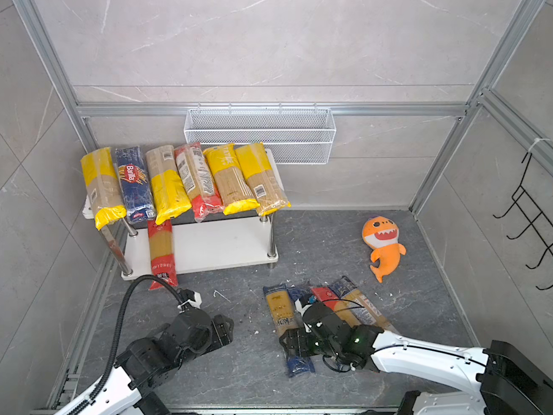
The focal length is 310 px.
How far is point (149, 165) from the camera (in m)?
0.824
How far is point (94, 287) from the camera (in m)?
1.069
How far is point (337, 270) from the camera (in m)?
1.053
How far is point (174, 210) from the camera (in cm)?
71.2
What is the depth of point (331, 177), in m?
1.159
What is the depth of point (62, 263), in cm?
86.7
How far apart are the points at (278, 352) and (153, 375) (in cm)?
44.4
